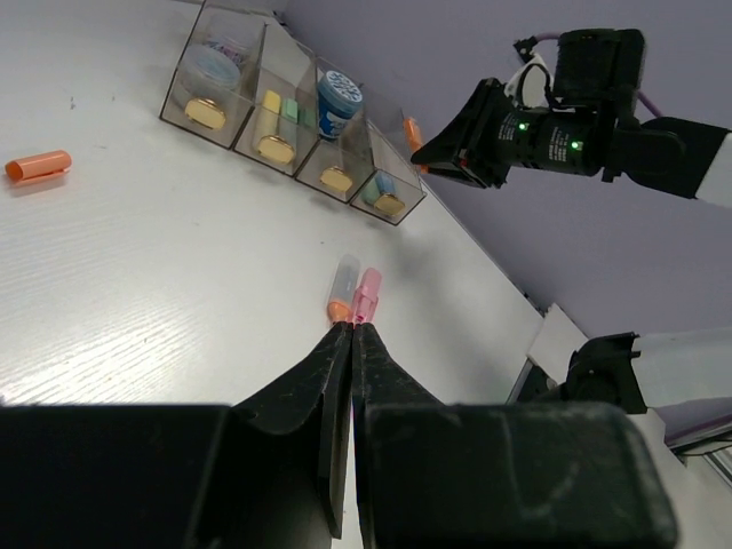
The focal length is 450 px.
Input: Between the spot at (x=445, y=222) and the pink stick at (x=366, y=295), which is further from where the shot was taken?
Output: The spot at (x=445, y=222), by depth.
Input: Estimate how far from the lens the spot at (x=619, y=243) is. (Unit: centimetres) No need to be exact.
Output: About 68 cm from the camera.
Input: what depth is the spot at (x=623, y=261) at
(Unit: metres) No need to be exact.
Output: The depth is 0.68 m.
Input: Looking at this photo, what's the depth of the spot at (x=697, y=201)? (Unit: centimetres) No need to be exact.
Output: I'd say 61 cm.
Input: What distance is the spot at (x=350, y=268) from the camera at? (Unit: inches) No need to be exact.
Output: The spot at (x=350, y=268) sits about 20 in away.
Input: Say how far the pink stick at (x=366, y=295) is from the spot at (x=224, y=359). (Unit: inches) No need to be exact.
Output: Around 7 in, point to point.
